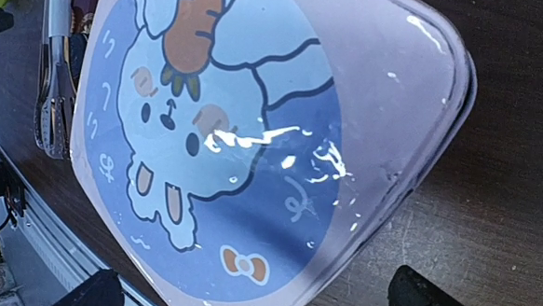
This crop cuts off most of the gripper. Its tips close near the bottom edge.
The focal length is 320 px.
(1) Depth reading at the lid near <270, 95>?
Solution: That's 0.104m.
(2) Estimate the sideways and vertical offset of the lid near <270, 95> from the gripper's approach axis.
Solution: Shift 0.005m right and 0.053m up.
